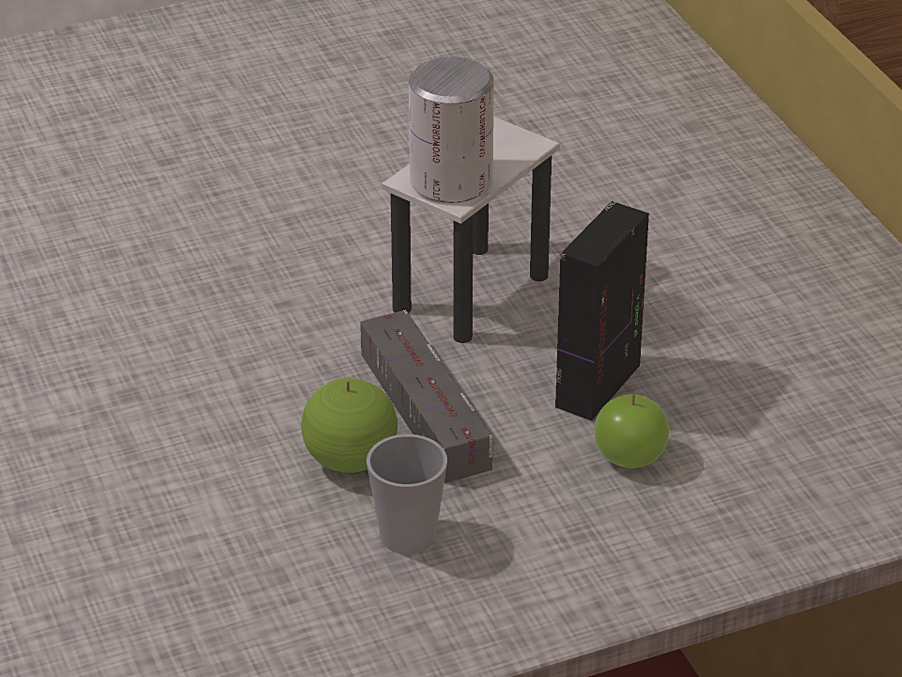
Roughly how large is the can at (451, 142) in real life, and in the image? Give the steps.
Actual size ≈ 12.7 cm
Endpoints: (451, 56), (451, 202)
Size in the image = 202 - 56 = 146 px
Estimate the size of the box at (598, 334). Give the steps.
Actual size ≈ 18.9 cm
Endpoints: (593, 419), (606, 205)
Size in the image = √((606 - 593)² + (419 - 205)²) = 214 px
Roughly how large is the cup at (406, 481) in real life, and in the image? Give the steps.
Actual size ≈ 9.8 cm
Endpoints: (406, 434), (406, 554)
Size in the image = 554 - 434 = 120 px
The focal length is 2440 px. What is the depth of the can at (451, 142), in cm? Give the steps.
Depth = focal length × actual size / size in the image = 2440 × 12.7 / 146 = 212.2 cm
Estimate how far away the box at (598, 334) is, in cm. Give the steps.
Depth = focal length × actual size / size in the image = 2440 × 18.9 / 214 = 215.5 cm
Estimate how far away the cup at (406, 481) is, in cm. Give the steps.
Depth = focal length × actual size / size in the image = 2440 × 9.8 / 120 = 199.3 cm
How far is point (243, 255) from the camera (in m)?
2.34
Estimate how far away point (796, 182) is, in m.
2.44
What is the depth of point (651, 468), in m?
2.09
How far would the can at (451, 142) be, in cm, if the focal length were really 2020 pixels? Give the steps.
Depth = focal length × actual size / size in the image = 2020 × 12.7 / 146 = 175.7 cm
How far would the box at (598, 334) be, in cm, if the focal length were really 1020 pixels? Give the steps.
Depth = focal length × actual size / size in the image = 1020 × 18.9 / 214 = 90.1 cm
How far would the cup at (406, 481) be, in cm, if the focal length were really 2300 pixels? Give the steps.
Depth = focal length × actual size / size in the image = 2300 × 9.8 / 120 = 187.8 cm
